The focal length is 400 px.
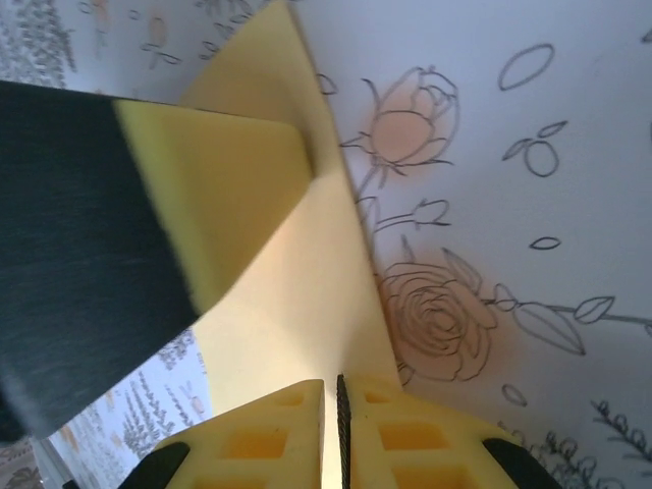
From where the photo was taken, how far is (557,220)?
0.062 meters

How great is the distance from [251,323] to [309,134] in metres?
0.063

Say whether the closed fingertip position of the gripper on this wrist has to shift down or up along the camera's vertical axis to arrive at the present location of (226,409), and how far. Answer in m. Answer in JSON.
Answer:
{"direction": "down", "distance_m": 0.027}

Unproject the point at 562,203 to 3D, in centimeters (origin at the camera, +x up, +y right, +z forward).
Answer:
(0.6, 3.6, 6.1)

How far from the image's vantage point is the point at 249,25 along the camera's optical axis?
9.4 cm

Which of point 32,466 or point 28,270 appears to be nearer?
point 28,270

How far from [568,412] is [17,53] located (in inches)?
10.99

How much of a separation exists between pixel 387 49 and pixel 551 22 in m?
0.027

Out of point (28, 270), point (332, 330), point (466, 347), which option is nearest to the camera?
point (28, 270)

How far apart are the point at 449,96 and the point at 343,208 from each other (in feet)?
0.106

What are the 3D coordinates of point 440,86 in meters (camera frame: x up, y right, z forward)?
(0.027, 0.019, 0.068)

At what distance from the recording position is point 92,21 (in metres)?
0.145

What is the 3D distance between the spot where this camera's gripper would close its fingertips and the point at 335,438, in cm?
2.6

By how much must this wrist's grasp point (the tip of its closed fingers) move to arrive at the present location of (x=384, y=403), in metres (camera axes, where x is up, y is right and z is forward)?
(0.005, 0.009, -0.018)

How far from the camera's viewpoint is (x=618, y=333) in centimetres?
6.0

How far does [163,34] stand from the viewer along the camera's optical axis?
11.8 centimetres

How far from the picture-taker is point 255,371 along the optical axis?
130 millimetres

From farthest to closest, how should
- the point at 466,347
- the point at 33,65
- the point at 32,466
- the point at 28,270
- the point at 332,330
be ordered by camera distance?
the point at 32,466 → the point at 33,65 → the point at 332,330 → the point at 466,347 → the point at 28,270

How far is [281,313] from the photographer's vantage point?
0.113 m

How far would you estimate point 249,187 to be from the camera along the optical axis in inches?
2.78

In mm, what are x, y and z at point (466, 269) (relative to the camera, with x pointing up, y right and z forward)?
(-5, 25, 74)

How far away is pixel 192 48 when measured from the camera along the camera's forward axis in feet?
0.363

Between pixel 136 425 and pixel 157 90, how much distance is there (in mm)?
198

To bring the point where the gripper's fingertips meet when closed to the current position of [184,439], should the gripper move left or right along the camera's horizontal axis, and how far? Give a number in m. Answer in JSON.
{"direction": "left", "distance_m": 0.025}

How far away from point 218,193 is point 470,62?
0.151ft

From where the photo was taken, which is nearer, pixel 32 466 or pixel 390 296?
pixel 390 296

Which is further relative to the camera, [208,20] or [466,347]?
[208,20]
